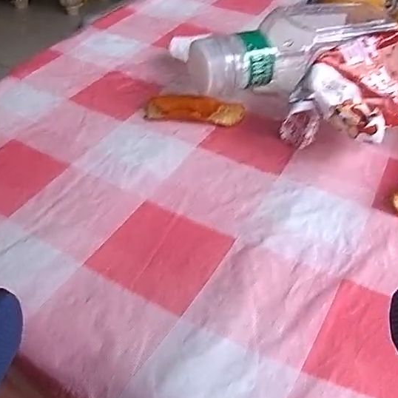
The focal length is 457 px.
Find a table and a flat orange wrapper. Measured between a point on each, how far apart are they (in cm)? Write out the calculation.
Table: at (205, 260), depth ≈ 21.7 cm
Flat orange wrapper: at (195, 110), depth ≈ 30.0 cm
Gap in the image plane ≈ 8.2 cm
Depth gap = 30.0 - 21.7 = 8.3 cm
Straight-line distance = sqrt(gap in the image plane^2 + depth gap^2) = sqrt(8.2^2 + 8.3^2) = 11.7 cm
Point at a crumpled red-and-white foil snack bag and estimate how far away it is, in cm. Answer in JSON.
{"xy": [369, 89], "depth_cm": 27.4}
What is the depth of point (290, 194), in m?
0.252
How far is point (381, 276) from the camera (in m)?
0.206
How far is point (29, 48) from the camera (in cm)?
138.6
